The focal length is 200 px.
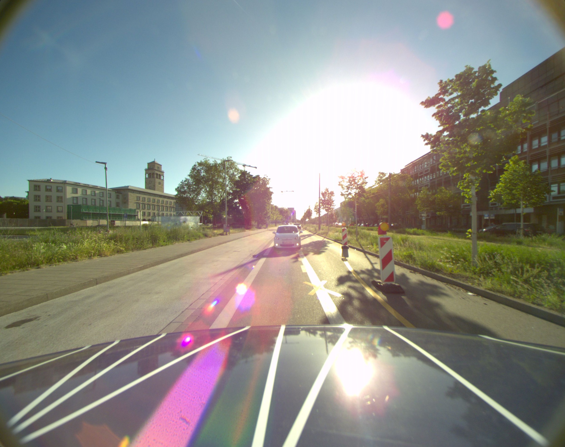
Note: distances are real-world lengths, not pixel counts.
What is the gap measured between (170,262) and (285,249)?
693cm

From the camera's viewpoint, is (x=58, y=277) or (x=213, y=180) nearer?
(x=58, y=277)

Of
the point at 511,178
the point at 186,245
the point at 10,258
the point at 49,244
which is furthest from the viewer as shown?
the point at 511,178

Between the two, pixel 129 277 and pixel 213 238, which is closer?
pixel 129 277

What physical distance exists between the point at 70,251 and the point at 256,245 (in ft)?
32.6

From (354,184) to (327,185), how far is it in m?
11.1

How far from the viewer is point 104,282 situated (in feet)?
16.8

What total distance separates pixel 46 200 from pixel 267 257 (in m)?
117

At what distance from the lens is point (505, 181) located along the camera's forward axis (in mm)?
15032

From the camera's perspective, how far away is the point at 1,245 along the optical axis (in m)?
6.13

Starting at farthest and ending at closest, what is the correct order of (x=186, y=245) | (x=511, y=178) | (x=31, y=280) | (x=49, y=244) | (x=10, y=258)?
1. (x=511, y=178)
2. (x=186, y=245)
3. (x=49, y=244)
4. (x=10, y=258)
5. (x=31, y=280)

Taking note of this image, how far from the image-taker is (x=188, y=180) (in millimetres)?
57865

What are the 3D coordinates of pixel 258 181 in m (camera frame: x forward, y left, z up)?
(49.53, 6.32, 11.14)

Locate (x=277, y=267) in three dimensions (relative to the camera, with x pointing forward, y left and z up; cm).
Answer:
(776, 25, -161)

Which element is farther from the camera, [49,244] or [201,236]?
[201,236]

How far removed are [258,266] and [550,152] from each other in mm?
48278

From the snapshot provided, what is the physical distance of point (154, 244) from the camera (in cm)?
1125

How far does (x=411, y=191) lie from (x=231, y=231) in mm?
52614

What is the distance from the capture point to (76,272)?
19.6ft

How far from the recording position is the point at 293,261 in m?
9.07

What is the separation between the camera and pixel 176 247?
39.9 ft

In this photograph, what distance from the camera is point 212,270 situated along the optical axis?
23.7ft

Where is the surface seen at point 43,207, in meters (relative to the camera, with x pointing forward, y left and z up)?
(78.66, 95.01, 7.05)
